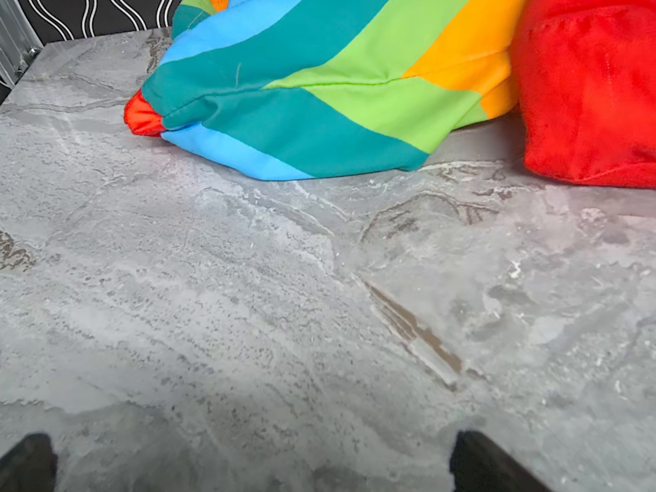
Along the camera's viewing axis, pixel (470, 224) is 209mm out.
Between pixel (641, 192) and pixel (342, 328), the one more in the foreground is pixel (342, 328).
Depth-wise, of pixel (288, 382) and pixel (486, 15), the nearer is pixel (288, 382).
Measured from the camera, pixel (498, 124) is 252mm away.
Pixel (319, 26) is at a depth of 226mm.
Straight-line distance, pixel (498, 124) to pixel (319, 26): 114mm.
